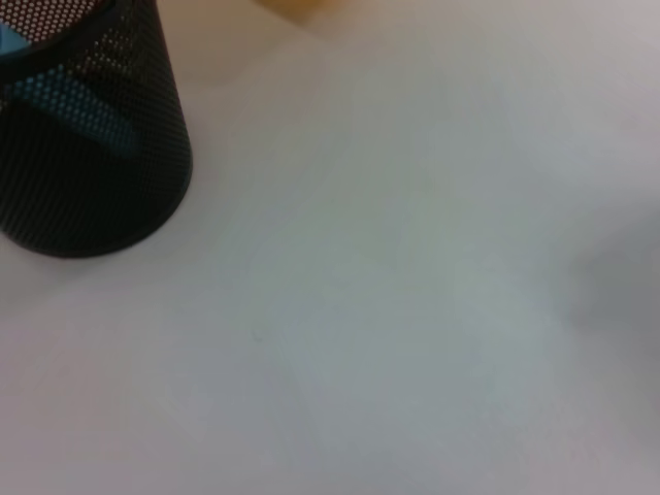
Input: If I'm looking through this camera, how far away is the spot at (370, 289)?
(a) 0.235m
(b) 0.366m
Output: (a) 0.235m
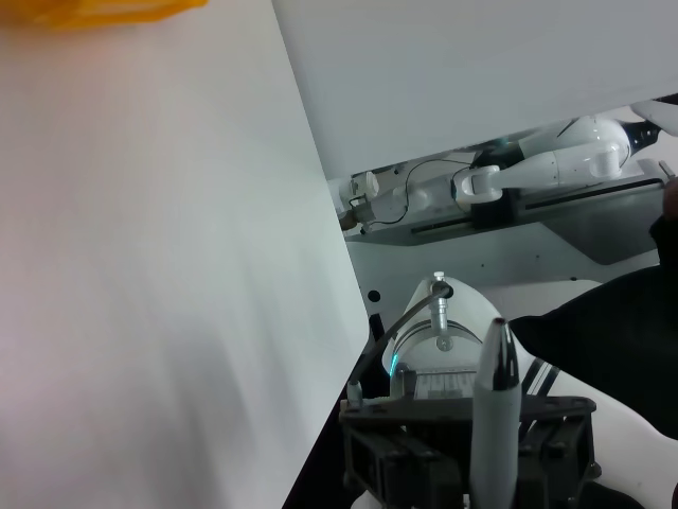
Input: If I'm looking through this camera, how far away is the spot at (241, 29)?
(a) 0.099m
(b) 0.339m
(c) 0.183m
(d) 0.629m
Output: (d) 0.629m
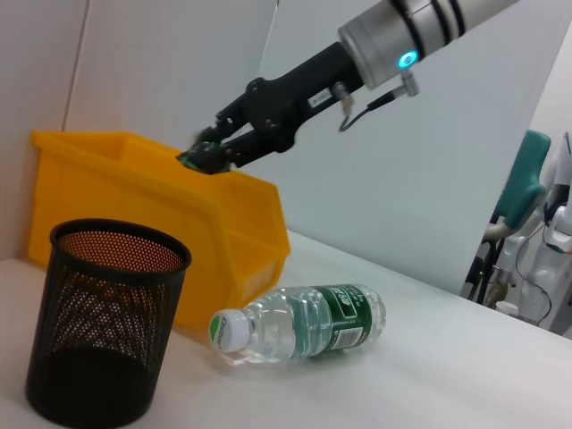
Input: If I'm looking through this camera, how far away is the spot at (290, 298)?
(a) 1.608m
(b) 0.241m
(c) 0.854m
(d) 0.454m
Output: (d) 0.454m
